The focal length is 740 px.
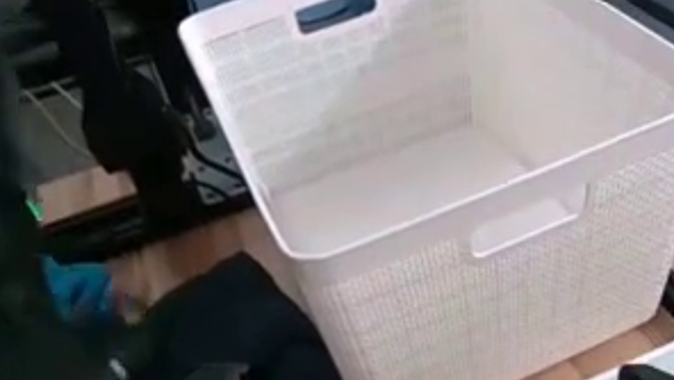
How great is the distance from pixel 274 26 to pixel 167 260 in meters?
0.26

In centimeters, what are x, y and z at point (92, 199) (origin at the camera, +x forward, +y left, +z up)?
(88.4, 28.4, -1.2)

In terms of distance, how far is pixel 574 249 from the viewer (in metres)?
0.48

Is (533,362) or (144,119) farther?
(144,119)

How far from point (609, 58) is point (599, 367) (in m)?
0.24

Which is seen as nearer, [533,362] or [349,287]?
[349,287]

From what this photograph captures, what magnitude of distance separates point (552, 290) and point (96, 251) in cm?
50.6

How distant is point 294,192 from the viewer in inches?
31.18

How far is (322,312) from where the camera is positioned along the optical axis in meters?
0.44

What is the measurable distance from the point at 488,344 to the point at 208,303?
0.792ft

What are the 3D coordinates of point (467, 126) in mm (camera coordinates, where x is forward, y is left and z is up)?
(826, -145, 69)

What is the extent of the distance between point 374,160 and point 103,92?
0.929 feet

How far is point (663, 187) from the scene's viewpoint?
0.48m

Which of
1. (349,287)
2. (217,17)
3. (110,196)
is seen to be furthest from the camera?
(110,196)

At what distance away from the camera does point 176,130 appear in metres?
0.75

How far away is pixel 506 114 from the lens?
2.451 feet

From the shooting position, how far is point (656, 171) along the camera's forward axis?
0.46 m

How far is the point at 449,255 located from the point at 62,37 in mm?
394

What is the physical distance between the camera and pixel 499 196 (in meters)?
0.42

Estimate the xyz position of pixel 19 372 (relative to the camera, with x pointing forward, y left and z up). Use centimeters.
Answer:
(35.8, 15.3, -8.8)

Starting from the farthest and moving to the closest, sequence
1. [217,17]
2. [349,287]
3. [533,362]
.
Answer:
[217,17] → [533,362] → [349,287]

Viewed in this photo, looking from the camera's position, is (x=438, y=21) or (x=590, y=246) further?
(x=438, y=21)

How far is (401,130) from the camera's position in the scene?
80.9 centimetres
